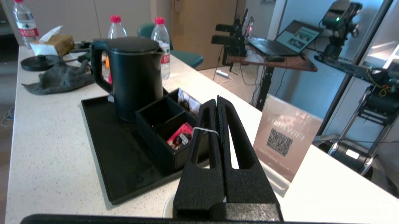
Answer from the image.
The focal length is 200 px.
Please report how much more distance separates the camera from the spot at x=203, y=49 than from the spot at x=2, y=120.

83.7 centimetres

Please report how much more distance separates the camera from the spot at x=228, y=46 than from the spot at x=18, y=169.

80.3 centimetres

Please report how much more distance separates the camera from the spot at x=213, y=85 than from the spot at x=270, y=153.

32.9 centimetres

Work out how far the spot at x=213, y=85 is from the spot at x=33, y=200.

57.0 centimetres

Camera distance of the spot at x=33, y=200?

32.9 centimetres

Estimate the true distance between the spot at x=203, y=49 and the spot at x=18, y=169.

252.5 centimetres

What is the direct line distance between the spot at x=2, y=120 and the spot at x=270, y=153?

246.1 centimetres

